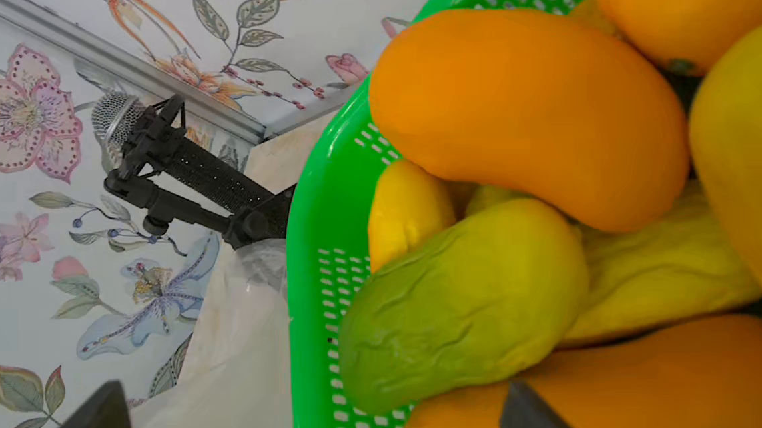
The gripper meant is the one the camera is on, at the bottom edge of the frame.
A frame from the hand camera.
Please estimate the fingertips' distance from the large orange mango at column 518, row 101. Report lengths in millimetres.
126
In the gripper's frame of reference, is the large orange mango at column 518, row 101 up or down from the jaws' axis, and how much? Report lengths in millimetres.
31 up
